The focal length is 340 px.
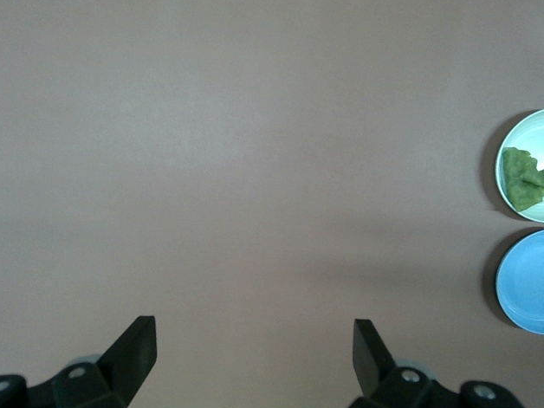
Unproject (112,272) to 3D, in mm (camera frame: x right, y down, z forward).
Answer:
(-306, 131, 641)

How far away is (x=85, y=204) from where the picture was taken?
24.83 inches

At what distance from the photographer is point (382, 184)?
0.608 metres

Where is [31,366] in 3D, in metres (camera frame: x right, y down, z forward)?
(-0.478, 0.324, 0.665)

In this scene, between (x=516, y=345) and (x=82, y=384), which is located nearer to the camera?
(x=82, y=384)

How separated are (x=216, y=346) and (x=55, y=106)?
1.771 ft

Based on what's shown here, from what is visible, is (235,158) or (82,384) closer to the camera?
(82,384)

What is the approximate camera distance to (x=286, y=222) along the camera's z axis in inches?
24.43

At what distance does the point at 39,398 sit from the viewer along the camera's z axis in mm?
102

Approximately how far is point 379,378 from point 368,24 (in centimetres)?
61.5

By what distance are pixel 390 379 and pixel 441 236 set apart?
1.903 feet

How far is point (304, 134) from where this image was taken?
605 mm

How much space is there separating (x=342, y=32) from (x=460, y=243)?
438mm

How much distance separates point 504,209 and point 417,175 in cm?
17.5

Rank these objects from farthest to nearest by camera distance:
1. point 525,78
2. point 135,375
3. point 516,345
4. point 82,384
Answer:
point 516,345
point 525,78
point 135,375
point 82,384

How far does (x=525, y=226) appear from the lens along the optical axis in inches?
23.90

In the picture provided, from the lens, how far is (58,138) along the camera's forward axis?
0.621 metres

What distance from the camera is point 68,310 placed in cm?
65.2

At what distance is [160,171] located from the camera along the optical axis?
24.42 inches

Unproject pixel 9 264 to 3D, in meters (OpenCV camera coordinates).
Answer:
(-0.507, 0.117, 0.647)

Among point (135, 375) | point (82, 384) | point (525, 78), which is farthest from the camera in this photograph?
point (525, 78)

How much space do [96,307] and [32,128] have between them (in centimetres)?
35.5

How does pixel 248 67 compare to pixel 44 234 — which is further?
pixel 44 234
